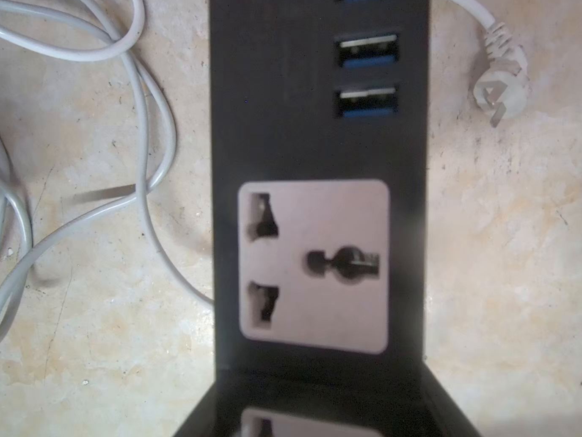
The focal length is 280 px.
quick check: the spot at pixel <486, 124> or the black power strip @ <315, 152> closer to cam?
black power strip @ <315, 152>
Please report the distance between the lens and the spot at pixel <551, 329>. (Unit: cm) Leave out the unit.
21.5
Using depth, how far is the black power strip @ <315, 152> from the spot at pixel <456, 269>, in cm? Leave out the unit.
21.7
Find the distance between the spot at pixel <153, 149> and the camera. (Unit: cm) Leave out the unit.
26.5
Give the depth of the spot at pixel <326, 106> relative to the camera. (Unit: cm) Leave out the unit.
6.2
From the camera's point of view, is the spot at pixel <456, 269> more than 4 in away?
yes
